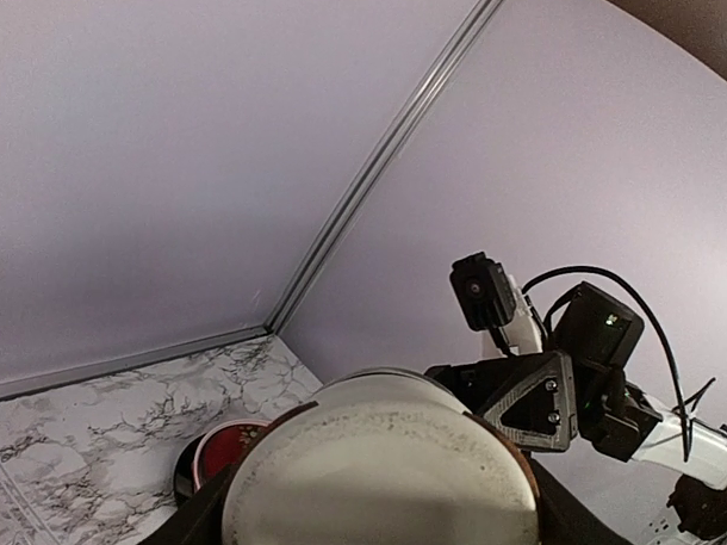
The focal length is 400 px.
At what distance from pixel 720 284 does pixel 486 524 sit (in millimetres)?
714

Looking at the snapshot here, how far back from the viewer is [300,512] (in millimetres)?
66

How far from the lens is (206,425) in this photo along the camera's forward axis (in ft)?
1.760

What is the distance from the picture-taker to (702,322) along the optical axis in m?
0.505

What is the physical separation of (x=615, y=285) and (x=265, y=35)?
2.072ft

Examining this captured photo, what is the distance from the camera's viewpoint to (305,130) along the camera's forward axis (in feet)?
1.855

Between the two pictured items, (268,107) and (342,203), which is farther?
(342,203)

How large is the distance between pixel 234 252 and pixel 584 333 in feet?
1.694

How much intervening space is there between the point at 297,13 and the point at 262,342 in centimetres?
60.2

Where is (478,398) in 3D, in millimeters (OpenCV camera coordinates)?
(83, 92, 275)

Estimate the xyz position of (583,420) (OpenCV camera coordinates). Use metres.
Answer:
(0.192, 0.129, 0.300)

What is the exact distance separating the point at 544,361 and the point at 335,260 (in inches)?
24.07

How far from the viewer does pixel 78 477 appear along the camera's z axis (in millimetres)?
344

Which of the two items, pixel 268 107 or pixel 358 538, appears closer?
pixel 358 538

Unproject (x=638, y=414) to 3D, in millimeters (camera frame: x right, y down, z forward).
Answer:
(244, 126, 286)

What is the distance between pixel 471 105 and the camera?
26.61 inches

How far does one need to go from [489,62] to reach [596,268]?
418 millimetres

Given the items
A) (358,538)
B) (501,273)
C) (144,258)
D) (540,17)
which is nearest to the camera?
(358,538)

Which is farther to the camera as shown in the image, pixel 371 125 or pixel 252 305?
pixel 252 305

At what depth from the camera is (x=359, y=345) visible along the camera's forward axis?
0.798 metres

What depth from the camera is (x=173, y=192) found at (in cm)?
45.3

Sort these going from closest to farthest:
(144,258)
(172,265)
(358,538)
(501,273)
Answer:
(358,538) → (501,273) → (144,258) → (172,265)

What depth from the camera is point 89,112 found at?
302 mm
